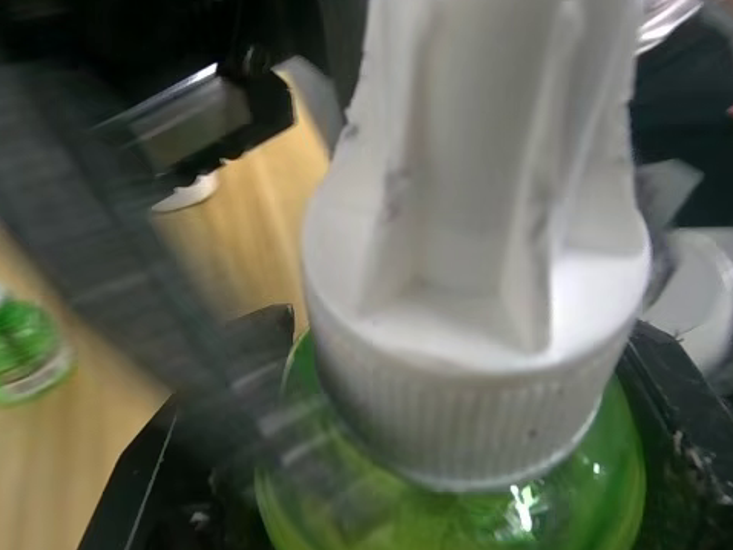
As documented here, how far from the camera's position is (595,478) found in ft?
0.206

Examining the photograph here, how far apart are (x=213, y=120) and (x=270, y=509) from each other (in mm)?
77

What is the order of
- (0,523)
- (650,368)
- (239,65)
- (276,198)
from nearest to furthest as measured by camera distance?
1. (650,368)
2. (239,65)
3. (0,523)
4. (276,198)

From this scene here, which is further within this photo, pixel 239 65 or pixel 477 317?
pixel 239 65

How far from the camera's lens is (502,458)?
5.5 centimetres

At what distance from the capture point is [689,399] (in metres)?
0.065

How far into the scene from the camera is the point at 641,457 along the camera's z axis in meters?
0.065

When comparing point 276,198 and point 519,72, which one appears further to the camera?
point 276,198

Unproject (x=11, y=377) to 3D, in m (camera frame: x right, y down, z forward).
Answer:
(-0.162, 0.047, 0.276)

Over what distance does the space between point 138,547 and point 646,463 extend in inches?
2.04

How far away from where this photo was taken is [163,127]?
113 millimetres

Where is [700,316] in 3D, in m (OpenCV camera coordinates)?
(0.149, 0.018, 0.269)

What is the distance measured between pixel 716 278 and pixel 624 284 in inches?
9.93

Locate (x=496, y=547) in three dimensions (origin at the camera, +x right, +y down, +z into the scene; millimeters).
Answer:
(13, 27, 59)

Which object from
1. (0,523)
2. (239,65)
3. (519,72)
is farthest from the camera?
(0,523)

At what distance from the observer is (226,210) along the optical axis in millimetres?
391

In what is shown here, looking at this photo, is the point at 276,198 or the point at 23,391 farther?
the point at 276,198

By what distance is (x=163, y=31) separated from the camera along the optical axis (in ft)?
0.322

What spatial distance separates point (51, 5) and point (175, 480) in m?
0.068

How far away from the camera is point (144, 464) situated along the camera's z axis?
6.6 cm

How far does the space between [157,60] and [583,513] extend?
9.3 centimetres

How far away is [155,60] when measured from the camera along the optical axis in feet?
0.332

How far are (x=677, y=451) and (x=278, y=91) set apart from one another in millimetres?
90
